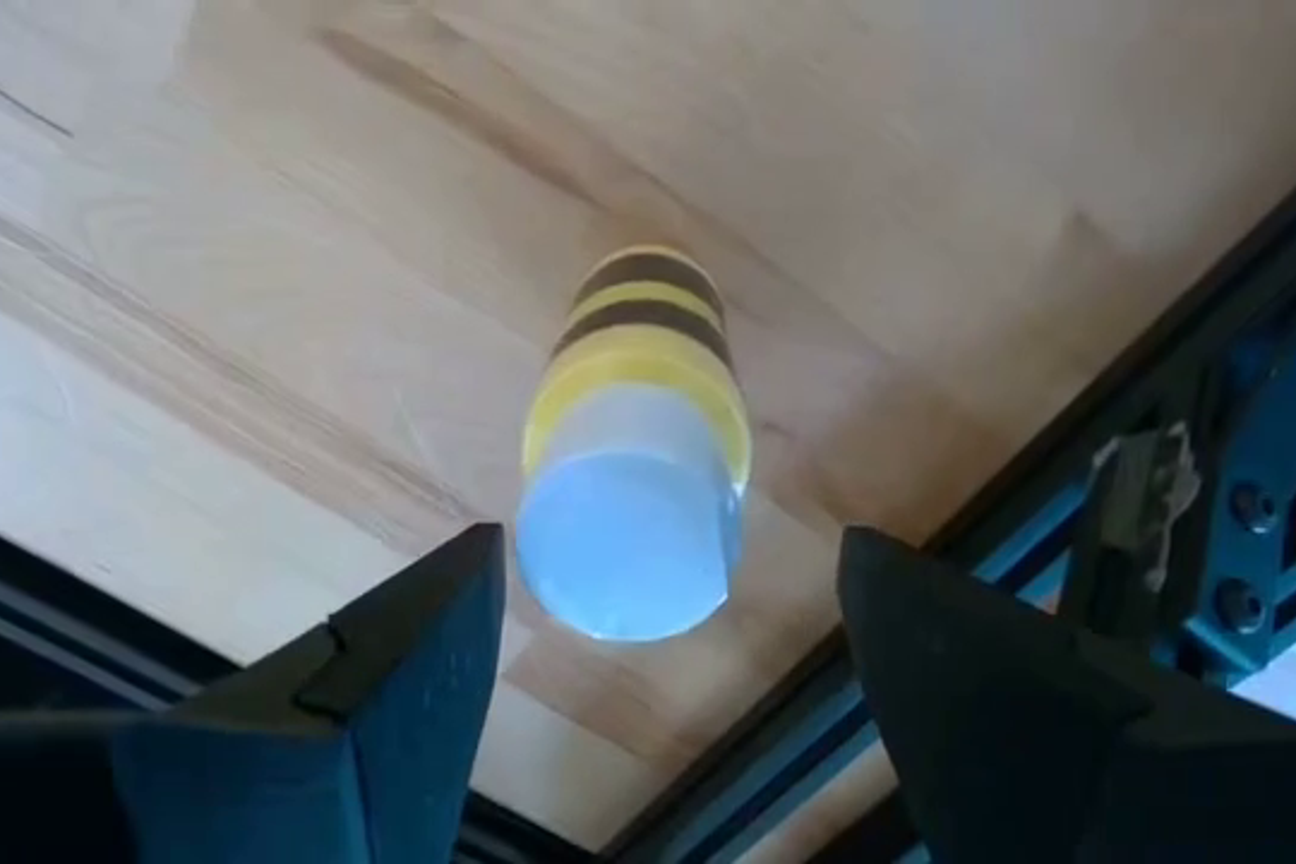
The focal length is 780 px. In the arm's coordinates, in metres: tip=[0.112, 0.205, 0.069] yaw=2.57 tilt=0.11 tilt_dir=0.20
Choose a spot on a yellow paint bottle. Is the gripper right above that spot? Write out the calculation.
Yellow paint bottle: at (637, 445)
Going straight down, the gripper lands at: (683, 560)
Gap right in the image ≈ -0.007 m
Gap up in the image ≈ 0.023 m
Image right, in the arm's axes = (cos(yaw), sin(yaw)) = (cos(2.57), sin(2.57)) = (-0.841, 0.541)
Image up, in the arm's axes = (-sin(yaw), cos(yaw)) = (-0.541, -0.841)
Move = gap right × image right + gap up × image up = -0.007 × (-0.841, 0.541) + 0.023 × (-0.541, -0.841) = (-0.007, -0.023) m
Target = tip + move = (0.112, 0.205) + (-0.007, -0.023) = (0.105, 0.182) m
Length of the move = √((-0.007)² + (-0.023)²) = 0.024 m
Lined up (within 0.02 m)? 0.024 ≥ 0.02, so no
